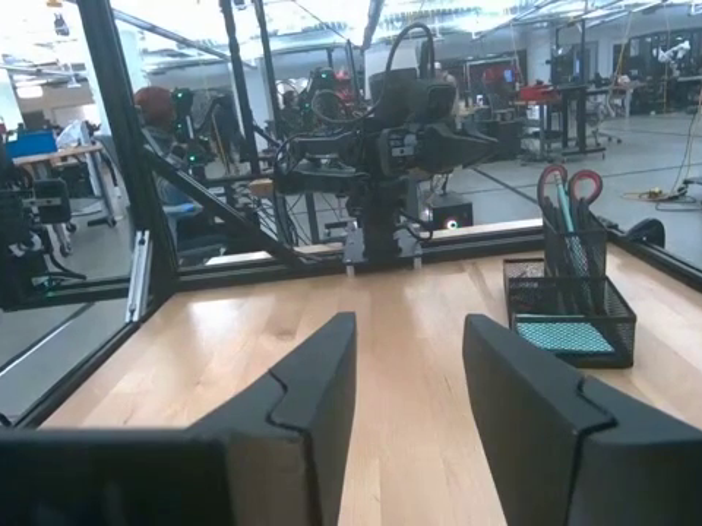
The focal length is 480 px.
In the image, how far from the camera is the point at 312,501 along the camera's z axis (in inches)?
2.60

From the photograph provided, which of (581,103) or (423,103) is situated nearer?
(423,103)

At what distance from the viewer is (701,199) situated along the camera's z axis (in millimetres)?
3500

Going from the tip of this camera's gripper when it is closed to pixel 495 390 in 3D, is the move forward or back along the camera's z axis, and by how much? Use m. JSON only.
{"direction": "back", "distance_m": 0.025}

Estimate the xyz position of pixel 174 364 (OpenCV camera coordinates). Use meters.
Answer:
(-0.198, 0.114, 0.538)

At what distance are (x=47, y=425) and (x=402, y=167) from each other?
47.6 cm

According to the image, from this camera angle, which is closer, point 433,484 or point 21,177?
point 433,484

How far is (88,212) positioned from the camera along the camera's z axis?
16.114 ft

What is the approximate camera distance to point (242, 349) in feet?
1.805

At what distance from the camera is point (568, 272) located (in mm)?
516

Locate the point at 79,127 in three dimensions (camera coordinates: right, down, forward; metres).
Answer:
(-2.715, -1.356, 4.793)

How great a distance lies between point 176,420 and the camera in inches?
17.04

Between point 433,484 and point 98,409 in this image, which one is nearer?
point 433,484

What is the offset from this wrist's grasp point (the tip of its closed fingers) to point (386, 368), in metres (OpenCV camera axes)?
(0.021, 0.086, 0.358)

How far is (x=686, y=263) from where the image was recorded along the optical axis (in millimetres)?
577

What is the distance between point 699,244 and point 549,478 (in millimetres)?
3464

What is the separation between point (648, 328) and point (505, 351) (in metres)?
0.476

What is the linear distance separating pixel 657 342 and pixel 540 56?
5.141 m

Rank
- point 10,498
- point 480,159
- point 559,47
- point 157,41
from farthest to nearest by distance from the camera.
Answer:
point 559,47, point 157,41, point 480,159, point 10,498

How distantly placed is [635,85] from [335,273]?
17.102ft

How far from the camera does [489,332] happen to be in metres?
0.091

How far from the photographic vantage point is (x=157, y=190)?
0.725m

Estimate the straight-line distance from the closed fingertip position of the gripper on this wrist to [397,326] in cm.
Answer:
44.9

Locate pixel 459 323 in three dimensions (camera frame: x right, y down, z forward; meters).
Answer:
(0.124, 0.069, 0.535)

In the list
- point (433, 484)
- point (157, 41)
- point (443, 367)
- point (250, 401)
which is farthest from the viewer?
point (157, 41)

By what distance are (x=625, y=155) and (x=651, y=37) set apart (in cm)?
113.4

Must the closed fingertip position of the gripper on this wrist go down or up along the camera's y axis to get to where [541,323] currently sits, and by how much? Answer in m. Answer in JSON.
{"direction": "down", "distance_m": 0.044}
